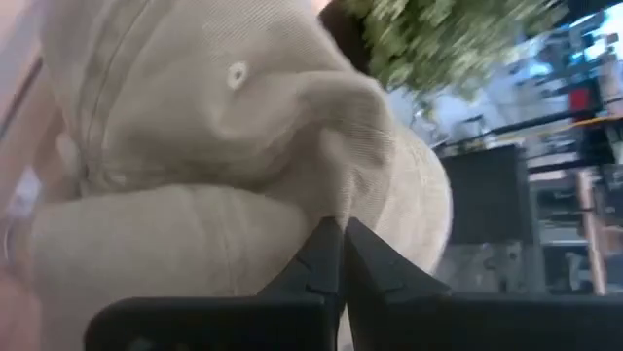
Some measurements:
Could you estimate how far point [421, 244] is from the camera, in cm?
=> It's 13 cm away.
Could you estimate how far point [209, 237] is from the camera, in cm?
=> It's 9 cm away.
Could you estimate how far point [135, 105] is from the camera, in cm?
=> It's 9 cm away.
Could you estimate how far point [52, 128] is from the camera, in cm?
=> It's 18 cm away.
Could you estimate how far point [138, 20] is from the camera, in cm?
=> It's 9 cm away.
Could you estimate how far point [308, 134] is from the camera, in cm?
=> It's 10 cm away.
